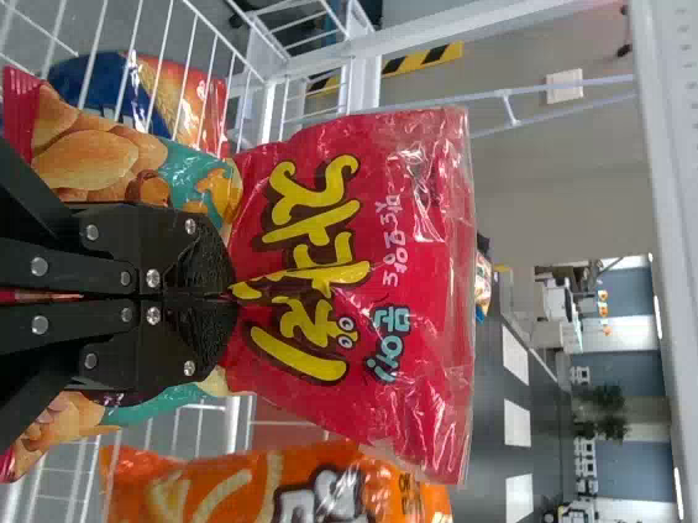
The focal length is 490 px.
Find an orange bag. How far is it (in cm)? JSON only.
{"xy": [323, 518], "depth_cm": 29.5}
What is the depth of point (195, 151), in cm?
20.8
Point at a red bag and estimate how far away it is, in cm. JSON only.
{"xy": [352, 244], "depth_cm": 18.0}
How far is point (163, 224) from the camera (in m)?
0.141
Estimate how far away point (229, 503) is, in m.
0.297
